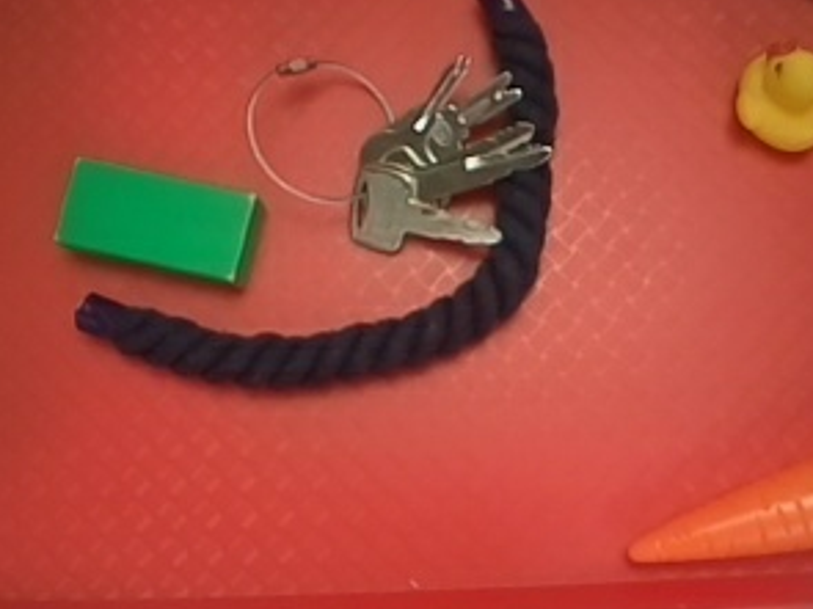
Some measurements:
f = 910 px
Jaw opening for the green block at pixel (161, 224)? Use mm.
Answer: 30
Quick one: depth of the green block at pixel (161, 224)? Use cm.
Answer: 29
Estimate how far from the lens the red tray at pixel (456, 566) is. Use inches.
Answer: 12
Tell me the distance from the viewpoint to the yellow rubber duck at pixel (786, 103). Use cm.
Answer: 29
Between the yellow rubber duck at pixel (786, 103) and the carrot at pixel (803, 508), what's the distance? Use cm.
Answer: 13
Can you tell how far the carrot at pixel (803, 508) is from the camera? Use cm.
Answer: 28
